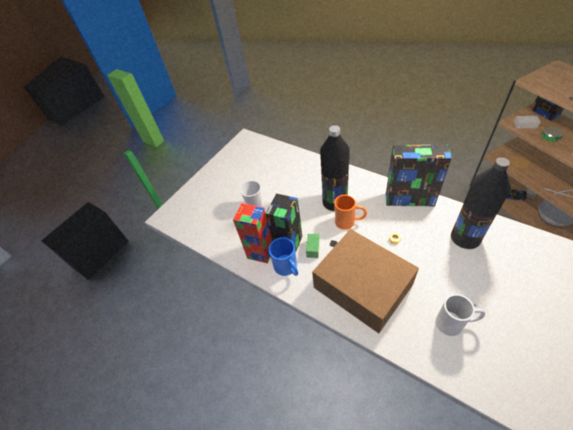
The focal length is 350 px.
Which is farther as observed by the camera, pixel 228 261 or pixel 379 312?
pixel 228 261

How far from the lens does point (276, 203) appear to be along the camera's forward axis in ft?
3.26

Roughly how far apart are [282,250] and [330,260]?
176mm

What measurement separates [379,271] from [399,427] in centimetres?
99.7

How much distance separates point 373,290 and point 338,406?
96.9cm

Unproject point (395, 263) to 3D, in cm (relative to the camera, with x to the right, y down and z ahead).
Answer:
(29.2, 13.1, 94.0)

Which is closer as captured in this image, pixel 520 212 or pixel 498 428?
pixel 498 428

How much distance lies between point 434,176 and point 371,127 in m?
1.84

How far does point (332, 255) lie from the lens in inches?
38.54

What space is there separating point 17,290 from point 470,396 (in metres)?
2.51

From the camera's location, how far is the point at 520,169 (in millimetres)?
2011

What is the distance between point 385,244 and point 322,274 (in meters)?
0.27

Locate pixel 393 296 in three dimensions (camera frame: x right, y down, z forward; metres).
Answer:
(0.268, 0.205, 0.883)

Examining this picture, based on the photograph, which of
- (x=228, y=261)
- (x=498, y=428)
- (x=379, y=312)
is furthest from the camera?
(x=498, y=428)

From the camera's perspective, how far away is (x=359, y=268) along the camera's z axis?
944 mm

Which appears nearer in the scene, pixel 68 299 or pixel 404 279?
pixel 404 279

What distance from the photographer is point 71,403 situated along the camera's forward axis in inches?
68.25

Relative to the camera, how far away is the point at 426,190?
43.69 inches

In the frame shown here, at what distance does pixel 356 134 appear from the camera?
9.055ft

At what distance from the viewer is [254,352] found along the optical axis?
5.872 ft

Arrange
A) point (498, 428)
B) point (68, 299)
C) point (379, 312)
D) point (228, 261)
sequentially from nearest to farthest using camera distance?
point (379, 312)
point (228, 261)
point (498, 428)
point (68, 299)

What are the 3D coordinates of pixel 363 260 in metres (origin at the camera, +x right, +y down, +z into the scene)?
(0.208, 0.125, 0.956)

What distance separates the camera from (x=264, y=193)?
1.28 meters
